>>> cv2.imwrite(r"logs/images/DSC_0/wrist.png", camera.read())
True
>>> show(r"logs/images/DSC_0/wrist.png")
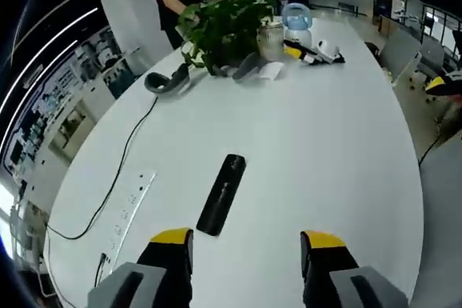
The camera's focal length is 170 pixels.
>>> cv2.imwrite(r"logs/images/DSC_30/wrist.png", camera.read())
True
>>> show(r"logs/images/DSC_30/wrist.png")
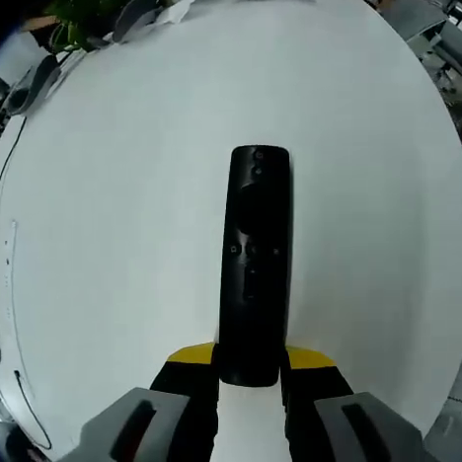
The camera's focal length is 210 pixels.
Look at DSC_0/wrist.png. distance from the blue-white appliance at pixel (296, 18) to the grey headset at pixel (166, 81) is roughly 20.9 inches
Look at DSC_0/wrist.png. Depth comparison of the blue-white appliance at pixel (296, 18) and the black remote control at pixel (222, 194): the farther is the blue-white appliance.
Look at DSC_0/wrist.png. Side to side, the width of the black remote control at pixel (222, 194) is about 1.6 inches.
